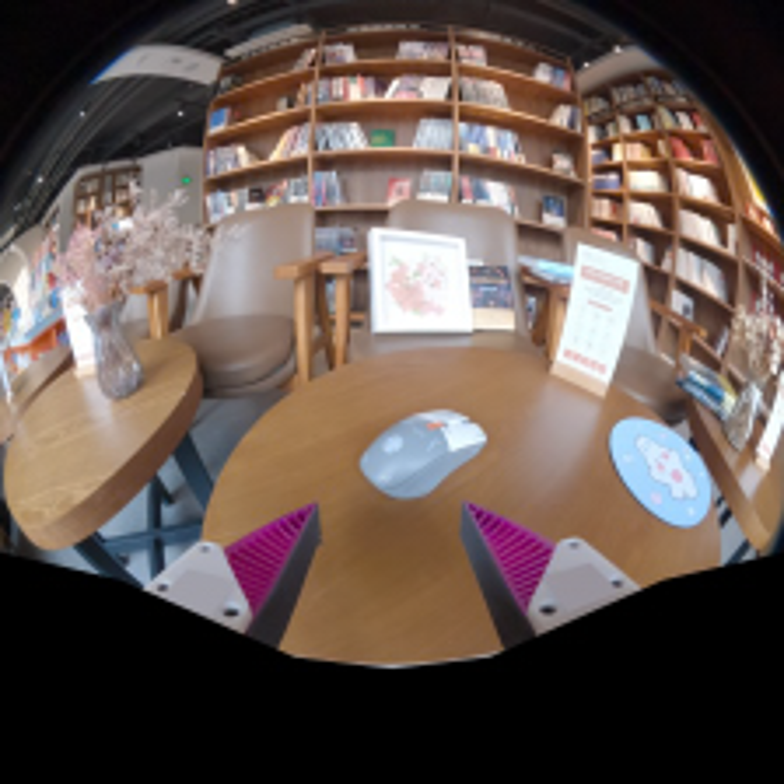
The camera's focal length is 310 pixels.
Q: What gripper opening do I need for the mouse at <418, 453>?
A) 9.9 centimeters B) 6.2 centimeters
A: B
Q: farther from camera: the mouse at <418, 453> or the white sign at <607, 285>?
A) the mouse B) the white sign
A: B
